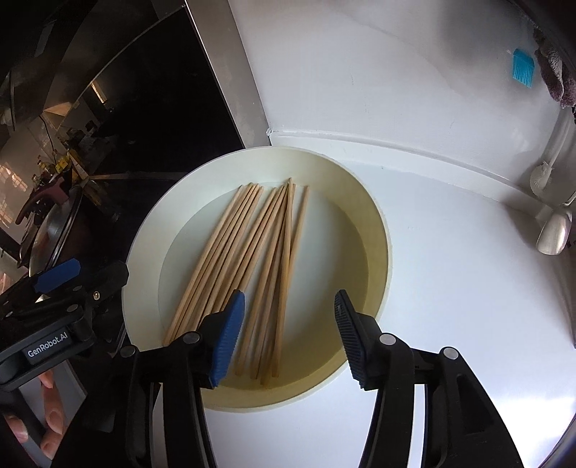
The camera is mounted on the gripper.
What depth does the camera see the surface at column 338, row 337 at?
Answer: I'd estimate 18.8 cm.
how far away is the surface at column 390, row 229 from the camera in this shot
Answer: I'd estimate 26.0 cm.
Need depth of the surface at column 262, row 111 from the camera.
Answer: Approximately 30.6 cm.
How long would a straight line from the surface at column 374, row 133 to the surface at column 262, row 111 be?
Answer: approx 17.7 cm
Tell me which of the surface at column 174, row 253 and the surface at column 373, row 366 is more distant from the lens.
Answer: That's the surface at column 174, row 253.
